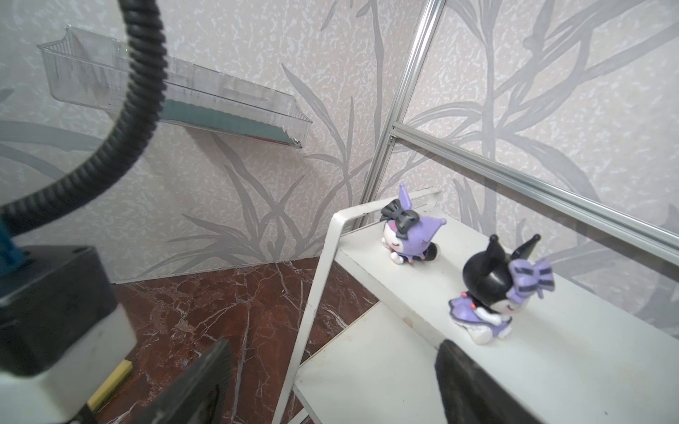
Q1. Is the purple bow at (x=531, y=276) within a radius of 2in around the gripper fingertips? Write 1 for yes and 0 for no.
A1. 0

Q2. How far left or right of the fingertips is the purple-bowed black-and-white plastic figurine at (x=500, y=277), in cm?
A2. Right: 9.2cm

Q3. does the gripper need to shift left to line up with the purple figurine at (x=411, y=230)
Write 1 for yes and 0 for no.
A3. 0

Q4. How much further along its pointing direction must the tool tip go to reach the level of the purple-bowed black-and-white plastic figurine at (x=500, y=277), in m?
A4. 0.036m

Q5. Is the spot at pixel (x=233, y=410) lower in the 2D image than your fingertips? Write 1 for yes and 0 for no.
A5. 1

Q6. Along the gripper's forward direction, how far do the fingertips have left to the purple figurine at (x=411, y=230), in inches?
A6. 3.2in

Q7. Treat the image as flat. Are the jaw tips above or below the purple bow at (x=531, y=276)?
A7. Below

